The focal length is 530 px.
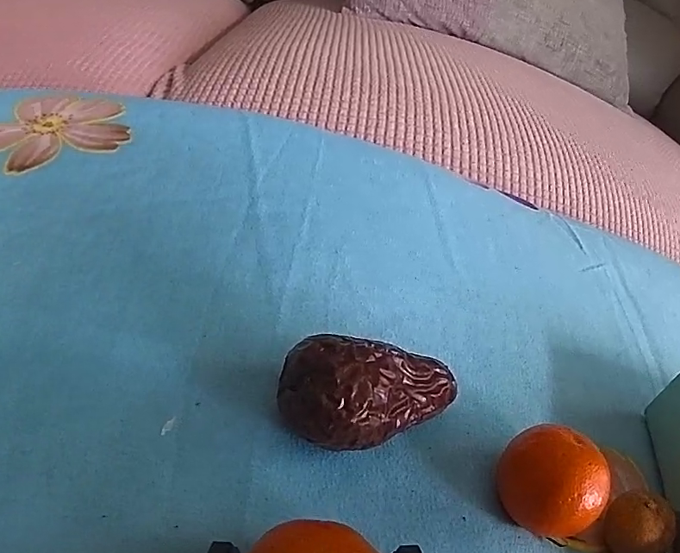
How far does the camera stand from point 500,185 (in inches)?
13.79

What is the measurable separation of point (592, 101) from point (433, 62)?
9.88 inches

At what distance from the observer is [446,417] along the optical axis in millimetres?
166

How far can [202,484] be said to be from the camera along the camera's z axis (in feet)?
0.41

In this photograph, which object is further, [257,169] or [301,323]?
[257,169]

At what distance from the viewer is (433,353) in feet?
0.61

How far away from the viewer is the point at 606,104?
62.2cm

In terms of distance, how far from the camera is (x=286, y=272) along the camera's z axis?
194 millimetres

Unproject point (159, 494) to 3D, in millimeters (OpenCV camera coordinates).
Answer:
(-46, 54, 120)

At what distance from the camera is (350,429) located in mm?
132

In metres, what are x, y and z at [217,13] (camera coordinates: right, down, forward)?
(-0.152, -0.363, 0.638)

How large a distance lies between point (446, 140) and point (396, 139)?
3.8 cm

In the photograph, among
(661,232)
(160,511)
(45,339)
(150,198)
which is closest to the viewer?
(160,511)

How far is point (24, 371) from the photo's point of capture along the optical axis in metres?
0.13

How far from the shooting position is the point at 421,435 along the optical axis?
0.16 metres

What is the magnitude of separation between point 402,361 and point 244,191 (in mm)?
115

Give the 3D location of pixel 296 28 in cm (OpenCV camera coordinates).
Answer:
(-4.0, -25.8, 49.9)

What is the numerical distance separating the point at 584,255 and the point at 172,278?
0.22 m

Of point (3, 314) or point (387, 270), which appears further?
point (387, 270)

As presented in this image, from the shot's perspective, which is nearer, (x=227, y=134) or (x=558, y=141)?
(x=227, y=134)

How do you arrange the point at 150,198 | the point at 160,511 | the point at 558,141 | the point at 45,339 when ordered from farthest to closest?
the point at 558,141 → the point at 150,198 → the point at 45,339 → the point at 160,511

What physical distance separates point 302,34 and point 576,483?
0.46m

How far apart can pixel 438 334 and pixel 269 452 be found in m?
0.08
